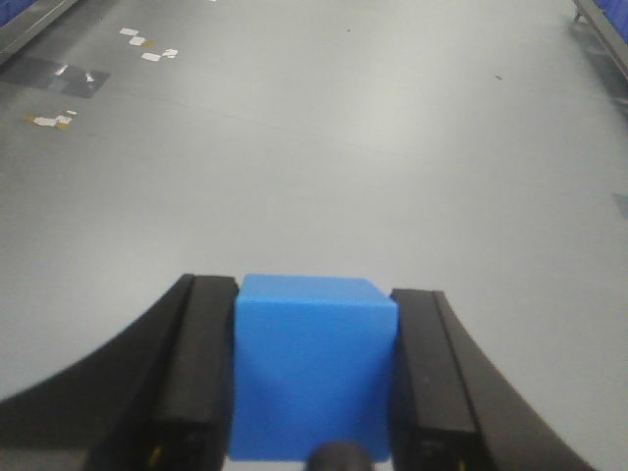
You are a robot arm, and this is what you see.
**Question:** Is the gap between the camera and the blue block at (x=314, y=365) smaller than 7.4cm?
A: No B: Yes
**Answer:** A

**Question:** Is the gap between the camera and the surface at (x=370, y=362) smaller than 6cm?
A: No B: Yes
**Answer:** A

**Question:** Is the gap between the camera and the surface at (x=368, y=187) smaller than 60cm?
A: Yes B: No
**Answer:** B

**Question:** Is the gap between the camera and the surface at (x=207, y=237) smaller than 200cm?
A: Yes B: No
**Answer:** A

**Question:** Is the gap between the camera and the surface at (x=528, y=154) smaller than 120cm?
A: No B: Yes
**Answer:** A

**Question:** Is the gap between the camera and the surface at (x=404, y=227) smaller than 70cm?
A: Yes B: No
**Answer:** B

